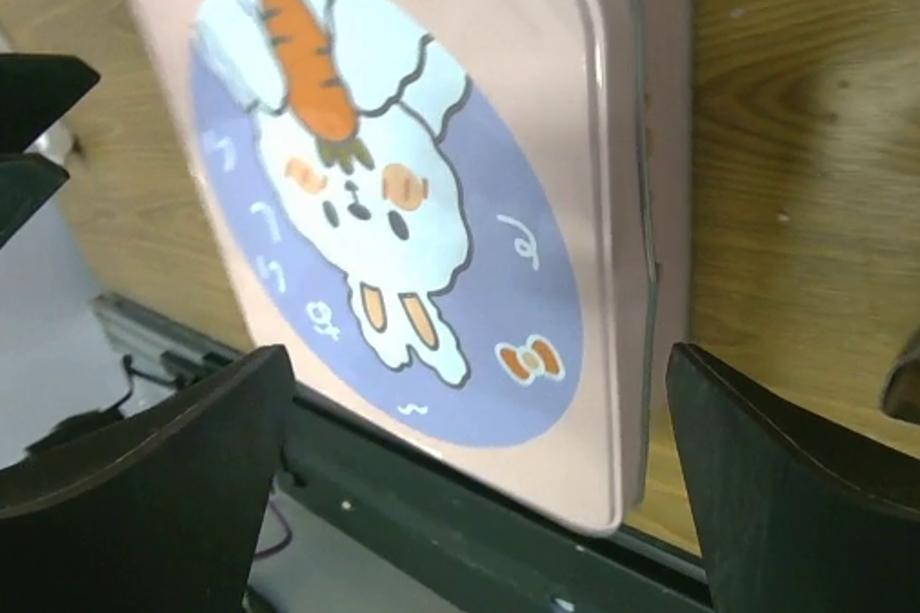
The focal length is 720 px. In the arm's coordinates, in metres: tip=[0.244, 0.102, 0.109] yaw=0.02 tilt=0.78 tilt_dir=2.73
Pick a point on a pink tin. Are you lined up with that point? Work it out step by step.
Pink tin: pixel (420, 53)
Spot straight below the gripper: (577, 288)
Offset right in the image ≈ -0.040 m
Offset up in the image ≈ 0.051 m
Image right, in the arm's axes = (cos(yaw), sin(yaw)) = (cos(0.02), sin(0.02)) = (1.000, 0.020)
Image up, in the arm's axes = (-sin(yaw), cos(yaw)) = (-0.020, 1.000)
Move = offset right × image right + offset up × image up = -0.040 × (1.000, 0.020) + 0.051 × (-0.020, 1.000) = (-0.041, 0.050) m
New position = tip + move = (0.244, 0.102) + (-0.041, 0.050) = (0.203, 0.152) m
Distance to move = √((-0.041)² + 0.050²) = 0.065 m
Lined up (within 0.02 m)? 0.065 ≥ 0.02, so no
